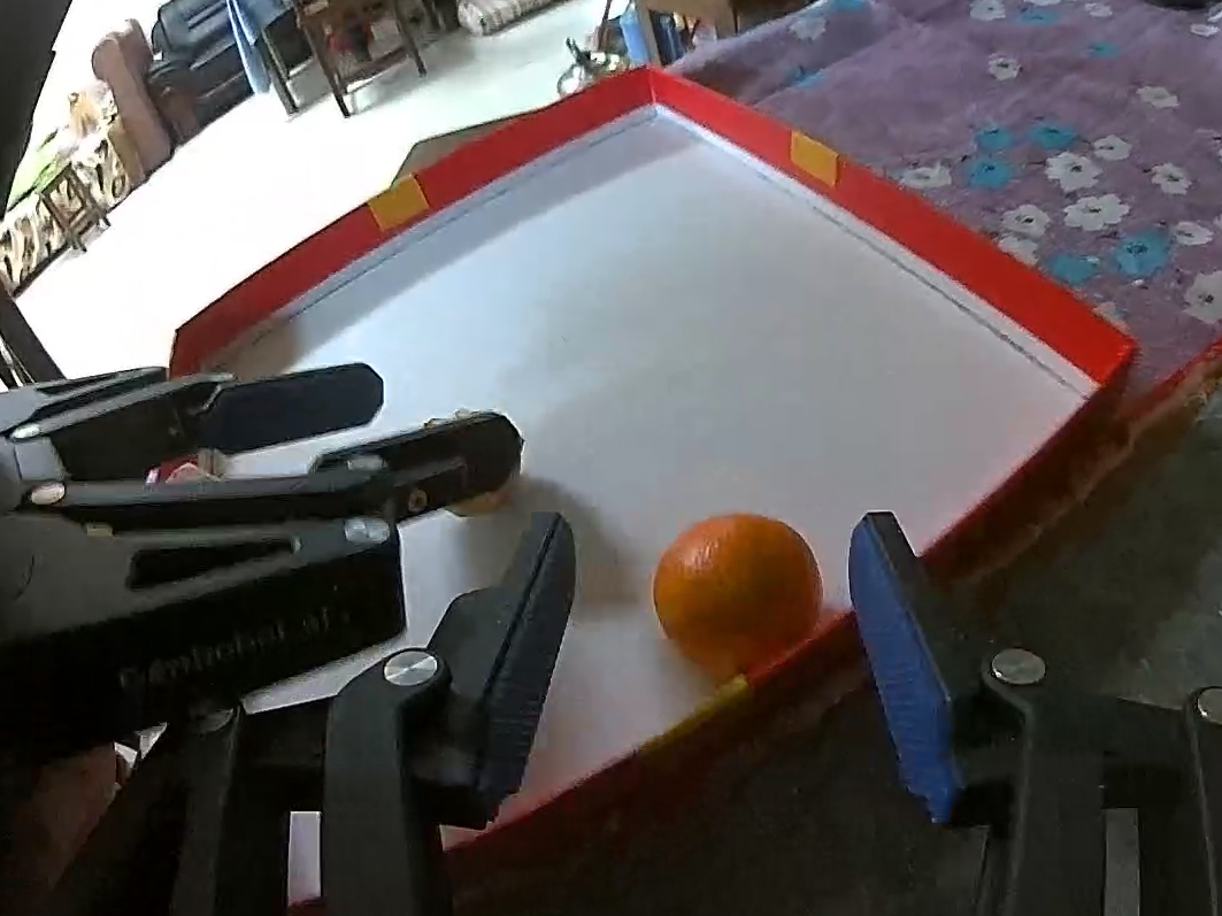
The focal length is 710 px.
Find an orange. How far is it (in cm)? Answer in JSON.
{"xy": [736, 591], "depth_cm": 13.1}
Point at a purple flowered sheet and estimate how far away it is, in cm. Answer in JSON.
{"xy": [1163, 160], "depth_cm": 24.2}
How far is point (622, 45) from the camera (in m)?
2.001
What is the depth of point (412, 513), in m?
0.128
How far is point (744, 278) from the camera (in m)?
0.237
